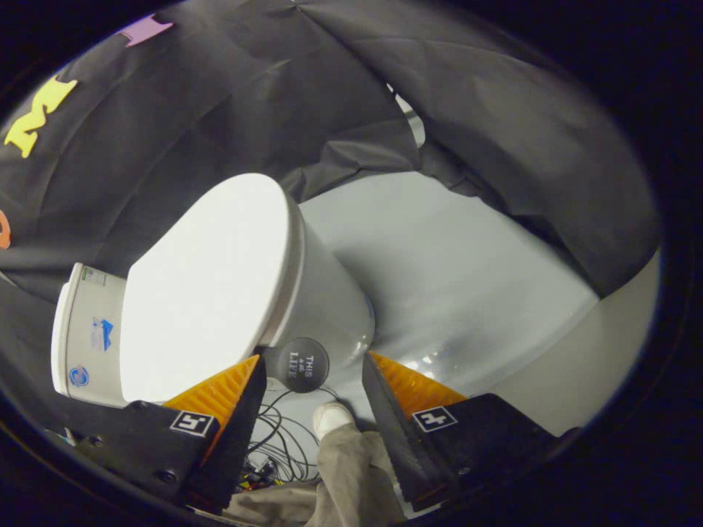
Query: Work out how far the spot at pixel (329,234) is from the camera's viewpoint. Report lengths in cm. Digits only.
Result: 75.6
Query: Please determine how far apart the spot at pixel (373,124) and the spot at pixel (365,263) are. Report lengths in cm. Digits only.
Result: 60.6
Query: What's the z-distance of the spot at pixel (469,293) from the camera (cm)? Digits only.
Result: 49.4
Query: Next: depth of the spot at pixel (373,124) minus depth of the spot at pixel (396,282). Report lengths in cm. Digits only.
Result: 15.4
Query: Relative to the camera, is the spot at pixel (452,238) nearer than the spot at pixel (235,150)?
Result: yes
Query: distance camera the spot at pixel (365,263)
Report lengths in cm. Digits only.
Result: 64.5
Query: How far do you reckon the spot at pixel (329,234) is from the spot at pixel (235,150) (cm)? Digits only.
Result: 54.6
